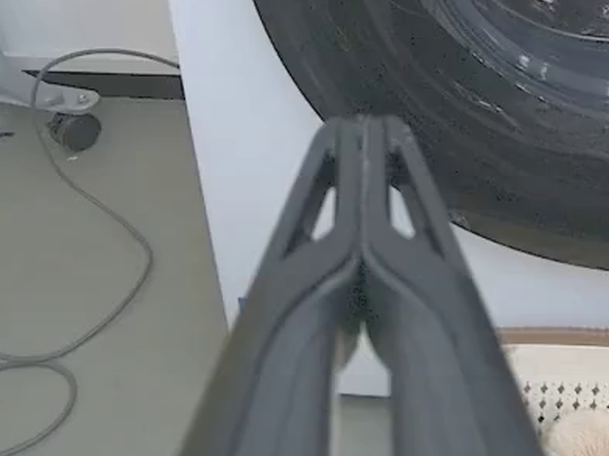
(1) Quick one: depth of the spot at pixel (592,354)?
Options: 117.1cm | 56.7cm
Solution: 56.7cm
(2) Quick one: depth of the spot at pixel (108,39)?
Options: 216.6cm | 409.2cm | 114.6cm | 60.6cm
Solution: 114.6cm
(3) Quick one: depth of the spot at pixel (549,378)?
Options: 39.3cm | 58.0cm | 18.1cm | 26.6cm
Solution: 58.0cm
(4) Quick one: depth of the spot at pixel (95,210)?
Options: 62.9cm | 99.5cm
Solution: 99.5cm
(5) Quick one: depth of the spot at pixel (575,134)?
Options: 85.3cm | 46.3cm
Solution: 46.3cm
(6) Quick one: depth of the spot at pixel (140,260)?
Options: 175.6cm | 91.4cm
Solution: 91.4cm
